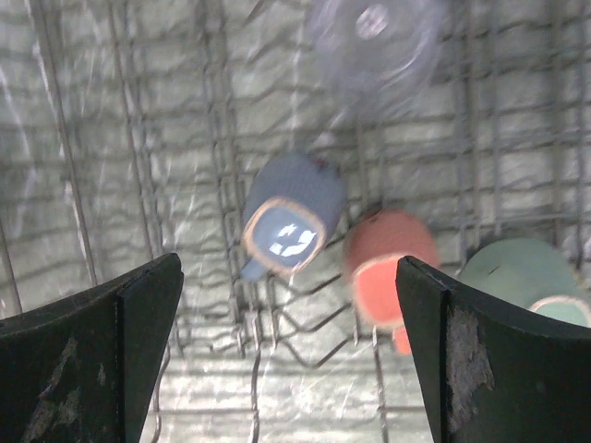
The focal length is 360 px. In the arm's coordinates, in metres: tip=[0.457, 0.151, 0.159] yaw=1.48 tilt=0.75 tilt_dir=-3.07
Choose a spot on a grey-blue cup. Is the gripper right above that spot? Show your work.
Grey-blue cup: at (296, 202)
Going straight down, the gripper lands at: (310, 235)
Offset right in the picture ≈ -0.009 m
Offset up in the picture ≈ 0.018 m
Picture right, in the arm's axes = (cos(yaw), sin(yaw)) = (cos(1.48), sin(1.48)) = (0.091, 0.996)
Picture up, in the arm's axes = (-sin(yaw), cos(yaw)) = (-0.996, 0.091)
Move = offset right × picture right + offset up × picture up = -0.009 × (0.091, 0.996) + 0.018 × (-0.996, 0.091) = (-0.019, -0.007) m
Target = tip + move = (0.457, 0.151) + (-0.019, -0.007) = (0.438, 0.144) m
Distance to move = √((-0.019)² + (-0.007)²) = 0.02025 m
Lined up (within 0.02 m)? 0.02025 ≥ 0.02, so no
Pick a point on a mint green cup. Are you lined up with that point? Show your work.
Mint green cup: at (526, 272)
Going straight down, the gripper lands at: (310, 235)
Offset right in the picture ≈ 0.135 m
Offset up in the picture ≈ -0.029 m
Picture right, in the arm's axes = (cos(yaw), sin(yaw)) = (cos(1.48), sin(1.48)) = (0.091, 0.996)
Picture up, in the arm's axes = (-sin(yaw), cos(yaw)) = (-0.996, 0.091)
Move = offset right × picture right + offset up × picture up = 0.135 × (0.091, 0.996) + (-0.029) × (-0.996, 0.091) = (0.041, 0.132) m
Target = tip + move = (0.457, 0.151) + (0.041, 0.132) = (0.498, 0.283) m
Distance to move = √(0.041² + 0.132²) = 0.138 m
Lined up (within 0.02 m)? 0.138 ≥ 0.02, so no
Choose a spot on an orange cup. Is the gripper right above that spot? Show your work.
Orange cup: at (389, 235)
Going straight down, the gripper lands at: (310, 235)
Offset right in the picture ≈ 0.044 m
Offset up in the picture ≈ -0.003 m
Picture right, in the arm's axes = (cos(yaw), sin(yaw)) = (cos(1.48), sin(1.48)) = (0.091, 0.996)
Picture up, in the arm's axes = (-sin(yaw), cos(yaw)) = (-0.996, 0.091)
Move = offset right × picture right + offset up × picture up = 0.044 × (0.091, 0.996) + (-0.003) × (-0.996, 0.091) = (0.007, 0.044) m
Target = tip + move = (0.457, 0.151) + (0.007, 0.044) = (0.464, 0.195) m
Distance to move = √(0.007² + 0.044²) = 0.045 m
Lined up (within 0.02 m)? 0.045 ≥ 0.02, so no
